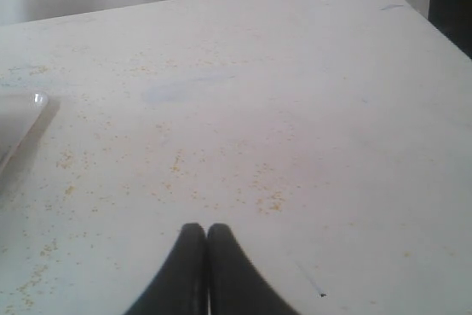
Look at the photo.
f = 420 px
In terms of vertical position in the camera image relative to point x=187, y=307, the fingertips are further up.
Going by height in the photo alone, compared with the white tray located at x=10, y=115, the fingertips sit lower.
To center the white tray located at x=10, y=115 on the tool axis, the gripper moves 20.5 centimeters left and 5.9 centimeters down.
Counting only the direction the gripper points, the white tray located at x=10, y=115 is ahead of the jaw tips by 35.2 centimeters.
